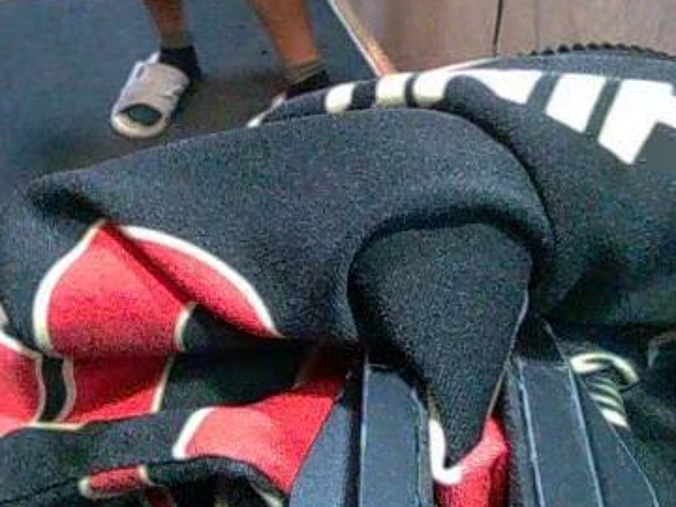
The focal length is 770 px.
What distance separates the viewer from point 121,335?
10.0cm

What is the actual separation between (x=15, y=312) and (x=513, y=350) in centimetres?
6.3

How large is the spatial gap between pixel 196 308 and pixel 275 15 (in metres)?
1.212

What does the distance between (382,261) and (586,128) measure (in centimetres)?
3.1

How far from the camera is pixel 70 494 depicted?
101mm

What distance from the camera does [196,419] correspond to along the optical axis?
0.316 ft

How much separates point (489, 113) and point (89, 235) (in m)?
0.053

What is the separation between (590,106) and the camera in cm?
9.5

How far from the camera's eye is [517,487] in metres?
0.075

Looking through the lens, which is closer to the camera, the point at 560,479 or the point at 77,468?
the point at 560,479

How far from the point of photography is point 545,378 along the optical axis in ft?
0.280

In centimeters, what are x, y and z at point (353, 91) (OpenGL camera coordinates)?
(0.2, 2.2, -10.6)

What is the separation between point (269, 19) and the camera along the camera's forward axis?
1.252m

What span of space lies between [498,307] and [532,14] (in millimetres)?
923

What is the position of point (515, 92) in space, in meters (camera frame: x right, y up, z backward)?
(0.022, 0.020, -0.096)

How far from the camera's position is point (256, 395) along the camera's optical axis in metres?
0.101

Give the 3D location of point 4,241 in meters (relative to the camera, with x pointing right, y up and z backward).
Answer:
(-0.045, 0.002, -0.105)

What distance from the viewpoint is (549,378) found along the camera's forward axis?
8.5cm

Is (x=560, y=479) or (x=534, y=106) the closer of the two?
(x=560, y=479)

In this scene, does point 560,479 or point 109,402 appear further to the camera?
point 109,402

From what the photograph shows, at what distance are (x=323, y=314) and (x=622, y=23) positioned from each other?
789mm
